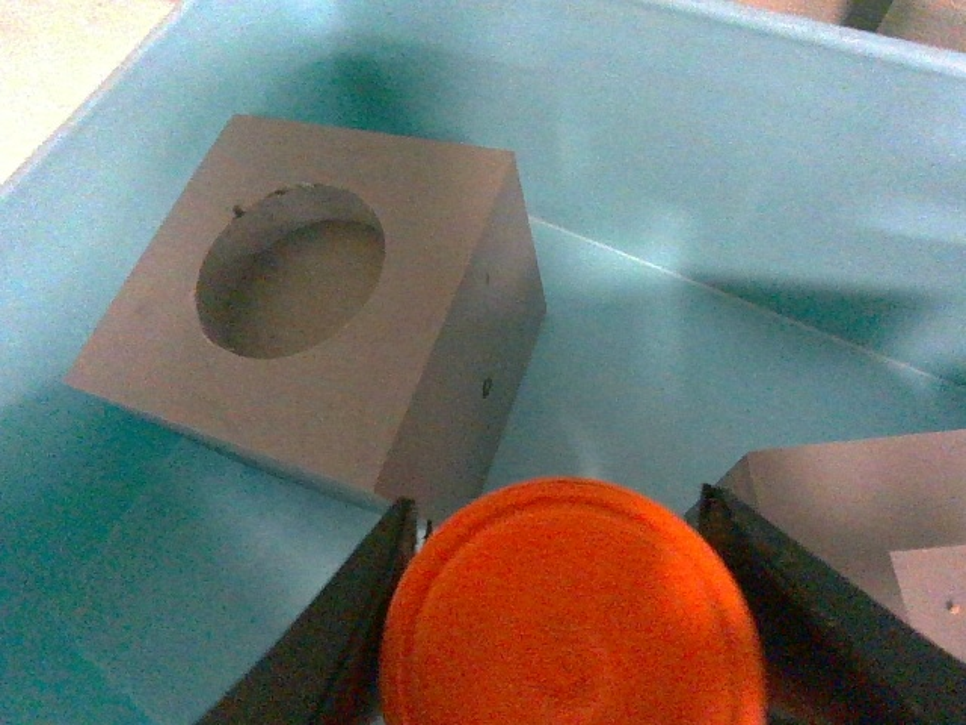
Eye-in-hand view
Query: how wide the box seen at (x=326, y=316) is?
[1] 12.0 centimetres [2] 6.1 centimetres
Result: 1
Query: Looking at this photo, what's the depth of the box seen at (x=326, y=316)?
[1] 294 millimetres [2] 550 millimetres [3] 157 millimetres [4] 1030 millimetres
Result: 3
